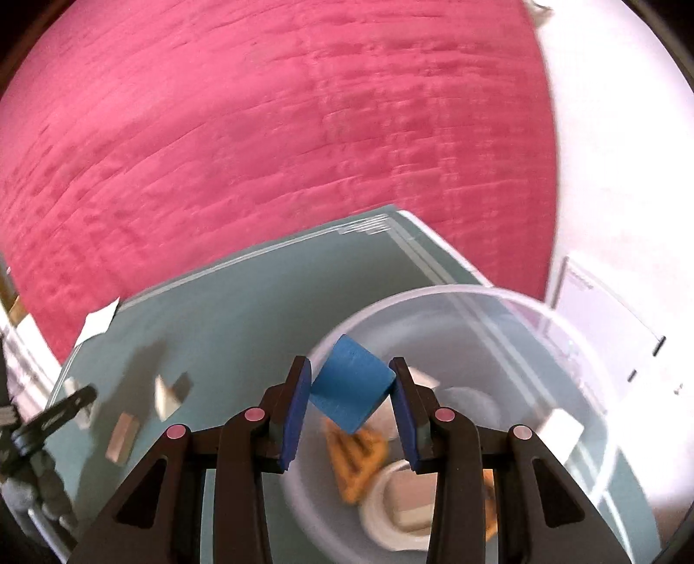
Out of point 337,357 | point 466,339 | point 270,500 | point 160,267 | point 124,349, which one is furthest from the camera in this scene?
point 160,267

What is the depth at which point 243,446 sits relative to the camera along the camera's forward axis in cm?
6.1

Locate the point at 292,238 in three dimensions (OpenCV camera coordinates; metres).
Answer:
(-0.099, -0.100, 0.469)

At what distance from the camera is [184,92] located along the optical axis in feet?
0.982

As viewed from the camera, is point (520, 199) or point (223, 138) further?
point (520, 199)

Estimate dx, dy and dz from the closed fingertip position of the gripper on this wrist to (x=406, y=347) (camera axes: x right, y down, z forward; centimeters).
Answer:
(4.7, 0.8, 8.6)

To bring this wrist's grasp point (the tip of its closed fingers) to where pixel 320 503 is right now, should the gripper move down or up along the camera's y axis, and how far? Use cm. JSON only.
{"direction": "down", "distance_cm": 7.7}

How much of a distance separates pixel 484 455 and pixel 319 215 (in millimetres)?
469

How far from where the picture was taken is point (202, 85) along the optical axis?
30.3 centimetres

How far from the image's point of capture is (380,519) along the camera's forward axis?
0.336ft

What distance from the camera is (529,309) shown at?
0.610 feet

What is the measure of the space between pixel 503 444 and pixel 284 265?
14.60 inches

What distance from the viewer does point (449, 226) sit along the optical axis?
1.717 ft

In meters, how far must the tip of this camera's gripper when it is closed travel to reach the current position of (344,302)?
0.167

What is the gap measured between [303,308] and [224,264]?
0.237 metres

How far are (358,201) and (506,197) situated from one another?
0.351 metres

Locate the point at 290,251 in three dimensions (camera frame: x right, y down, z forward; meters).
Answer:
(-0.093, -0.070, 0.429)

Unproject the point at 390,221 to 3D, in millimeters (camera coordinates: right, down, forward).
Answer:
(71, -122, 435)

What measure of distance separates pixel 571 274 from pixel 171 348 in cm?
95.2

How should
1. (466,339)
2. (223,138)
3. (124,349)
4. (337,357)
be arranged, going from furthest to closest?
(223,138), (124,349), (466,339), (337,357)

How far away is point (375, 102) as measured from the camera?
381 mm

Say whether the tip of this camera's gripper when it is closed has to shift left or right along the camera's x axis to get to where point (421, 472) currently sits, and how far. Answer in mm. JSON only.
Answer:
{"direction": "right", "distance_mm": 21}

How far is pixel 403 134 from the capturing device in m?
0.420

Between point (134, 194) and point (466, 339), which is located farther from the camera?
point (134, 194)

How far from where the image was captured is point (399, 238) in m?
0.383

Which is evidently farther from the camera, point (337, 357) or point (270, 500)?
point (270, 500)

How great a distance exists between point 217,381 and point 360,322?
0.155 metres
